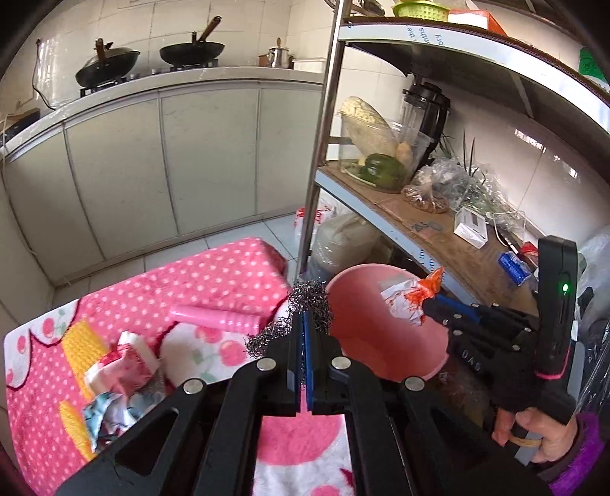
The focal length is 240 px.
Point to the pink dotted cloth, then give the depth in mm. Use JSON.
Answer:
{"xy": [214, 275], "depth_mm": 300}

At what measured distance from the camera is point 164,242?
3.154 feet

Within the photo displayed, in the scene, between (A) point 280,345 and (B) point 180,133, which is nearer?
(A) point 280,345

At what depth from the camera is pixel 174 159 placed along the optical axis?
755 mm

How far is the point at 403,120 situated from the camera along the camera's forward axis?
545mm

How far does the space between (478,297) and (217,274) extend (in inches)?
15.78

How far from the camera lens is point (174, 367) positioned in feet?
0.681

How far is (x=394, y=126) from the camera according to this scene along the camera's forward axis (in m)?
0.496

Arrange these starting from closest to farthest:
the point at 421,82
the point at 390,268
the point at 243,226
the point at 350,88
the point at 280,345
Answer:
1. the point at 280,345
2. the point at 390,268
3. the point at 421,82
4. the point at 350,88
5. the point at 243,226

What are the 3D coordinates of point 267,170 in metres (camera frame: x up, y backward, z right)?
(0.413, -1.029, -0.165)

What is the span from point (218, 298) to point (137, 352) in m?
0.129

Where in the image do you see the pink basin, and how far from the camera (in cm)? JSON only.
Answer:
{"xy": [385, 343], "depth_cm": 48.6}

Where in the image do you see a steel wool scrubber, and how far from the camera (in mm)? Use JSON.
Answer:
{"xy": [311, 301], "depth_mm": 142}

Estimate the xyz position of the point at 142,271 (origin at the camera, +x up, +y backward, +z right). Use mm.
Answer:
(-54, -888, -727)

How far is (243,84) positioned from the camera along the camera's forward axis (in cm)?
69.7

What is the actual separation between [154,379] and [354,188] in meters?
0.498

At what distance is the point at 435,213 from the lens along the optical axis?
454mm

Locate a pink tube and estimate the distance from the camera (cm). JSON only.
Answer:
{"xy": [217, 318], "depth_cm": 24.1}

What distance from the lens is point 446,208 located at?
1.501ft

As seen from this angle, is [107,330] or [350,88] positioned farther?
[350,88]

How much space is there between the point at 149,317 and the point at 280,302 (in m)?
0.169
